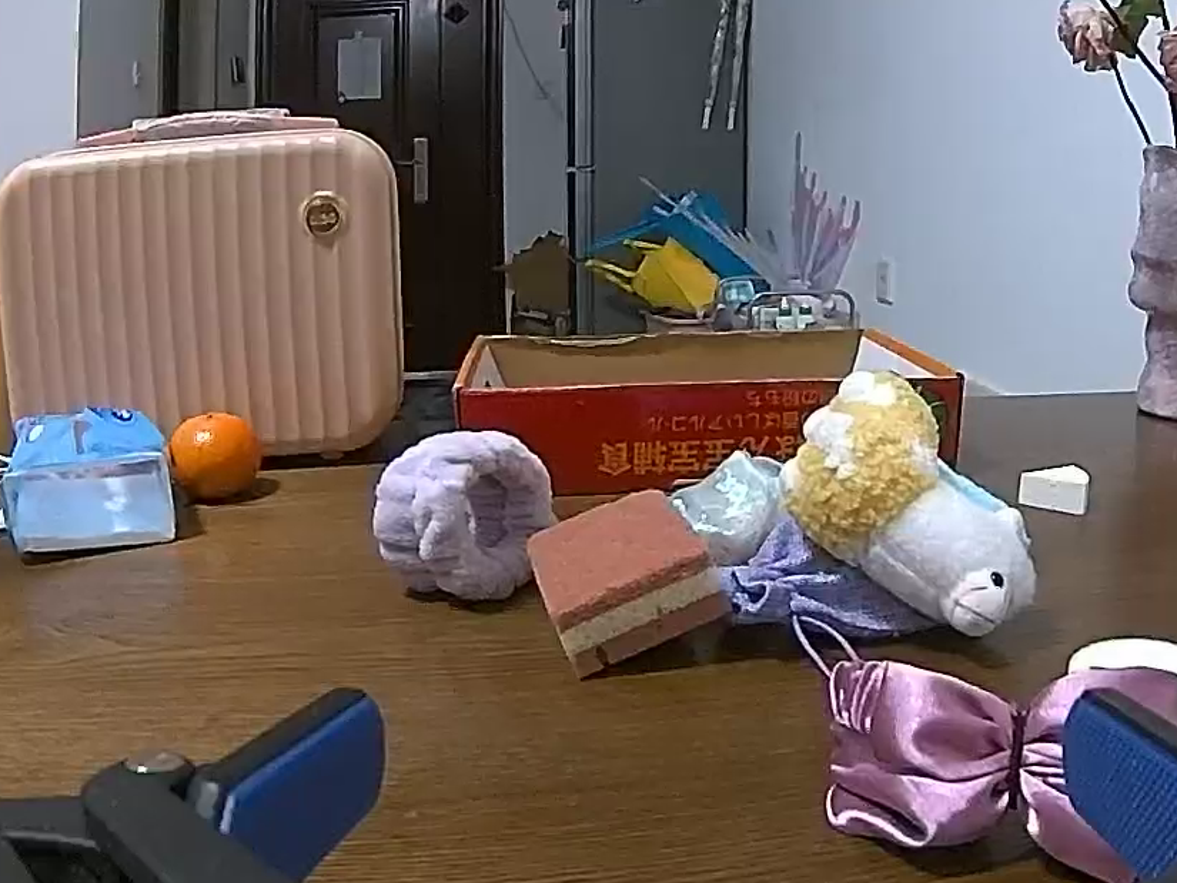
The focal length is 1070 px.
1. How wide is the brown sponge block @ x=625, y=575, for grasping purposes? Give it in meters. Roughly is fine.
0.07 meters
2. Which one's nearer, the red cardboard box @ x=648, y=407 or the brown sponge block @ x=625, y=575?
the brown sponge block
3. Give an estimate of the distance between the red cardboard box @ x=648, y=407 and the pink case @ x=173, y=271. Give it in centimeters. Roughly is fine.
35 centimeters
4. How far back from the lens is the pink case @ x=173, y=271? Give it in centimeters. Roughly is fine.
66 centimeters
